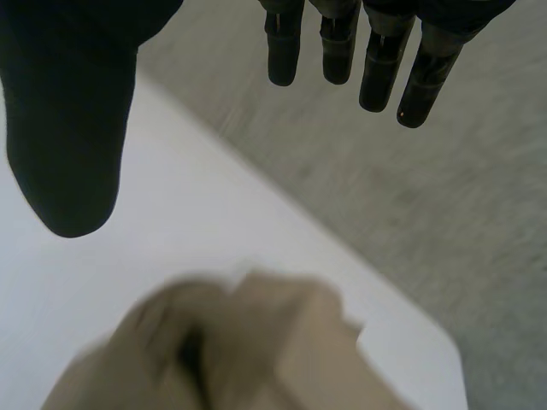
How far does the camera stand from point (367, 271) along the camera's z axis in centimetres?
60.0

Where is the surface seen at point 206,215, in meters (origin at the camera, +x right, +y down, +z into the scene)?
(-0.086, 0.018, 0.451)

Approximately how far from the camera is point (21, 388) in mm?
218

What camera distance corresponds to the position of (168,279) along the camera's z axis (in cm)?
34.4

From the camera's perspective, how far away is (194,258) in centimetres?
38.4

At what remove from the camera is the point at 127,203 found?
0.387m

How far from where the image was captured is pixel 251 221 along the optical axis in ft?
1.660

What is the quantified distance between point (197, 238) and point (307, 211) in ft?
0.917

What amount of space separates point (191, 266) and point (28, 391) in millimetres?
177

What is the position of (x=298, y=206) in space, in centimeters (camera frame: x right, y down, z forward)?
(5.3, 0.8, 63.6)

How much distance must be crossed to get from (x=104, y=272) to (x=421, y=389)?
0.439m

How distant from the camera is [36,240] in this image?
0.292 metres

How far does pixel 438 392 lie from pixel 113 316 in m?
0.453

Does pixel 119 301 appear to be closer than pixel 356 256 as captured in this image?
Yes

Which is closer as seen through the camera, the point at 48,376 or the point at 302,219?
the point at 48,376

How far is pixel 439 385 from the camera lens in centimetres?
48.6

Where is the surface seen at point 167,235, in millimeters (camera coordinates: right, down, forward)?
(-117, 38, 385)

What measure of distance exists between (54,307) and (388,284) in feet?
1.694

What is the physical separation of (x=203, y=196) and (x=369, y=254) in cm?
32.3

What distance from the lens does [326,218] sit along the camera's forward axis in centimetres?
63.3
